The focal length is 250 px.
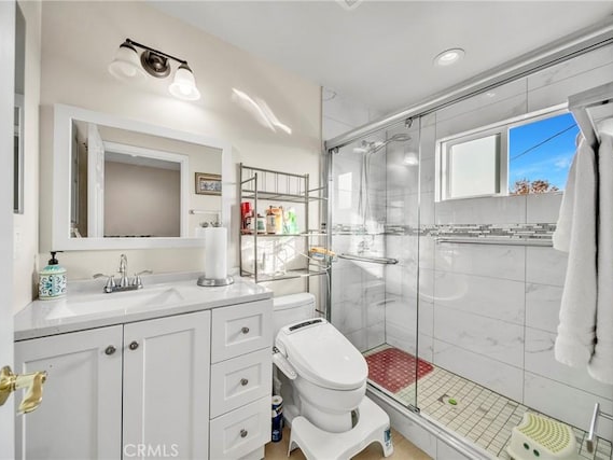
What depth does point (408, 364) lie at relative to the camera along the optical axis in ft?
7.04

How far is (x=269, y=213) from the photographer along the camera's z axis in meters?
1.73

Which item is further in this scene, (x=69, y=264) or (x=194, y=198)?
(x=194, y=198)

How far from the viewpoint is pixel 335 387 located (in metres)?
1.21

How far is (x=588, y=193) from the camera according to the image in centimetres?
62

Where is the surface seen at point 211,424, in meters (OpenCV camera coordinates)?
(-0.41, 0.84, 1.09)

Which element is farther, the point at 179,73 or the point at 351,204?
the point at 351,204

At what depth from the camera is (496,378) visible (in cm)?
187

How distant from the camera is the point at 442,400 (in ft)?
5.72

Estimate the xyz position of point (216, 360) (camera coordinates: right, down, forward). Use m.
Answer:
(-0.39, 0.56, 1.08)

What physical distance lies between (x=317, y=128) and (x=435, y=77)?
971 mm

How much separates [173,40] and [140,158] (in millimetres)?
723

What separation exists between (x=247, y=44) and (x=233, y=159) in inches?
29.7

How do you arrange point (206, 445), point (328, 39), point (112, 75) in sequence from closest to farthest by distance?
point (206, 445), point (112, 75), point (328, 39)

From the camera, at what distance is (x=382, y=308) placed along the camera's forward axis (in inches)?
94.5

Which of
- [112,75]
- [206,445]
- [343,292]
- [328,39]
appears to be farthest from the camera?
[343,292]

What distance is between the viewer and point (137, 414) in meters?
0.92

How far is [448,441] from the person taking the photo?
134cm

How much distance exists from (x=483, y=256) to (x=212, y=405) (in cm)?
201

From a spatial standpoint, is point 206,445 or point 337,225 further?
point 337,225

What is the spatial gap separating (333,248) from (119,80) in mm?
1742

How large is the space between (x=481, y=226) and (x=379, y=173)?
2.97ft

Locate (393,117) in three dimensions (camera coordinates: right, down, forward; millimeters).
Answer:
(563, -728, 1659)
